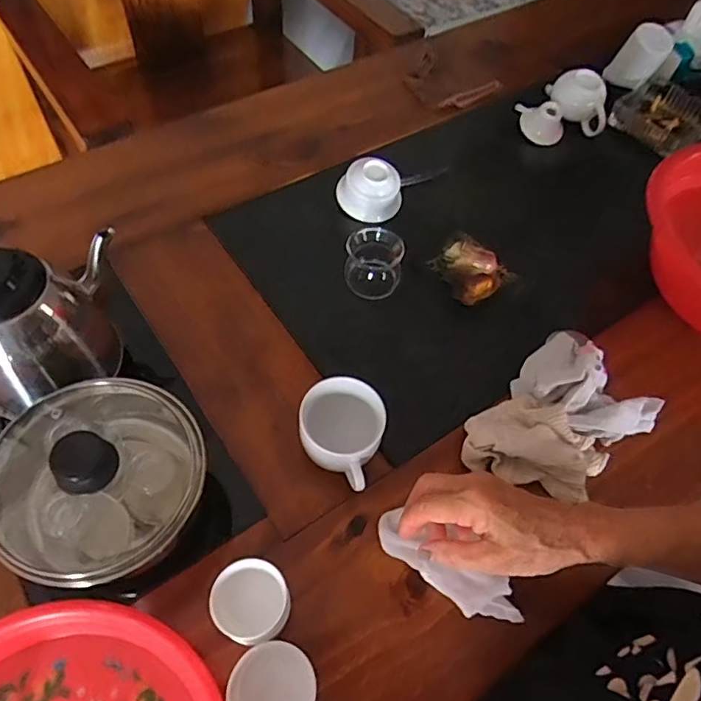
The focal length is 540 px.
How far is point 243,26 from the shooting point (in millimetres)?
1430

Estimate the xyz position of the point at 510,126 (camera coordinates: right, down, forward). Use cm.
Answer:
(23.6, -33.0, 81.6)

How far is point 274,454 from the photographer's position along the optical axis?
51.3 centimetres

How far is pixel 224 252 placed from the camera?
2.101 ft

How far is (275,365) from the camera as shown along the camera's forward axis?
22.28 inches

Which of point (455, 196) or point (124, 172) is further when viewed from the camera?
point (455, 196)

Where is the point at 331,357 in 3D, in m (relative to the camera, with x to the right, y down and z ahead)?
(-0.021, 0.008, 0.598)

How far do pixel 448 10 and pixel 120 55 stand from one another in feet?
2.57

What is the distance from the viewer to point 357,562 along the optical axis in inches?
18.26

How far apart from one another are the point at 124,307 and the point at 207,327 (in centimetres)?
12.1

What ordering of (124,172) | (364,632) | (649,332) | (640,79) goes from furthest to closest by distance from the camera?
(640,79)
(124,172)
(649,332)
(364,632)

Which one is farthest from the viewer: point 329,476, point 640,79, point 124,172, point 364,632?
point 640,79

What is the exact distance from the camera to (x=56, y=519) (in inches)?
15.26

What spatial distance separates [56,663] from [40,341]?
26.1cm

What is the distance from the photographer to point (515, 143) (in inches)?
32.15

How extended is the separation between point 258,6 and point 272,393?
1274 mm

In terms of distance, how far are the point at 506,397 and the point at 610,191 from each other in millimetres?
440

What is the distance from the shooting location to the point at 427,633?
437mm

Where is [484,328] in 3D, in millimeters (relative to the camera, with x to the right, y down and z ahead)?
(157, -25, 632)

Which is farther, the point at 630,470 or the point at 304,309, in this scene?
the point at 304,309

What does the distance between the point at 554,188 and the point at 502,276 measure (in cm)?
24.9

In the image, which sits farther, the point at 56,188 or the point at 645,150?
the point at 645,150

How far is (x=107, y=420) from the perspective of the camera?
0.48 metres
